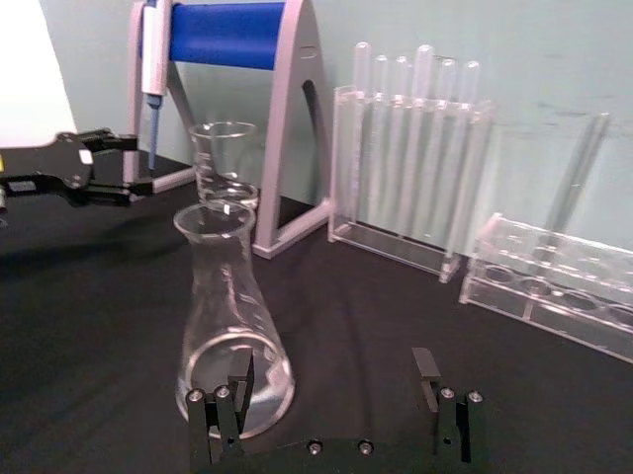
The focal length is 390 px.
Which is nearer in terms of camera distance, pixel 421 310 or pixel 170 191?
pixel 421 310

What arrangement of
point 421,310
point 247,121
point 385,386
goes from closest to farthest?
point 385,386 → point 421,310 → point 247,121

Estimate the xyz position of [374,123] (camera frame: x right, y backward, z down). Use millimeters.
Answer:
(72, -469, -137)

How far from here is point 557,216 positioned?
39.5 centimetres

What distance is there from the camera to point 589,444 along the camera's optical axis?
10.50 inches

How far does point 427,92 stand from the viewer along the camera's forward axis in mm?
382

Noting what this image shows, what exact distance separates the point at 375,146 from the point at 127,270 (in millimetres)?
328

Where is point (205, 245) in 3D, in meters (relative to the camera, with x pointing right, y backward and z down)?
(-0.059, -0.210, 0.004)

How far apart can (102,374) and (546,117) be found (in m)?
0.455

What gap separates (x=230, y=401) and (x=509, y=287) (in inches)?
13.86

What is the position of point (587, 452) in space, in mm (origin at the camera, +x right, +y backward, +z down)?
(186, -262, 147)

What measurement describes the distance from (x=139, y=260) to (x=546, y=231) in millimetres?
451

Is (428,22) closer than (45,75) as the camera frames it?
Yes

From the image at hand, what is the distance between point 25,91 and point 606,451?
1.188 m

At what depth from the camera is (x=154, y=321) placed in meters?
0.366

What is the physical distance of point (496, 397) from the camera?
298 millimetres

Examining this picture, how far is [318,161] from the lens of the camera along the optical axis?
521 millimetres

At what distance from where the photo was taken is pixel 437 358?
33.2 cm

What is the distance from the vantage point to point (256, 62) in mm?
428

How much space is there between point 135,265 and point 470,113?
0.388 m

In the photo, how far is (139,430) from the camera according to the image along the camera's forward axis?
26.6 cm

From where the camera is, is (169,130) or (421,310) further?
(169,130)

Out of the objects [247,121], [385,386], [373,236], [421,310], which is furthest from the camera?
[247,121]
